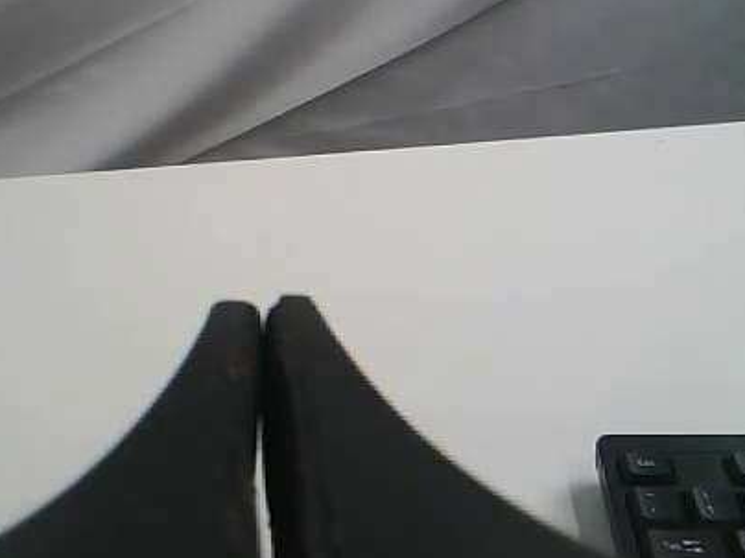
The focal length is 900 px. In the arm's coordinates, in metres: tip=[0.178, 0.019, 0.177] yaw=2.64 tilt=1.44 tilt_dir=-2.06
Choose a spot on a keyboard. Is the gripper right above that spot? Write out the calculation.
Keyboard: pixel (736, 531)
Spot straight below the gripper: below the image
Gap right in the image: about 0.134 m
Gap up in the image: about 0.115 m
Image right, in the arm's axes = (cos(yaw), sin(yaw)) = (cos(2.64), sin(2.64)) = (-0.877, 0.481)
Image up, in the arm's axes = (-sin(yaw), cos(yaw)) = (-0.481, -0.877)
Move = gap right * image right + gap up * image up = 0.134 * (-0.877, 0.481) + 0.115 * (-0.481, -0.877) = (-0.173, -0.036) m
Goal = tip + move = (0.178, 0.019) + (-0.173, -0.036) = (0.005, -0.017) m
Distance to move = sqrt((-0.173)^2 + (-0.036)^2) = 0.177 m
Lined up (within 0.02 m)? 0.177 >= 0.02, so no
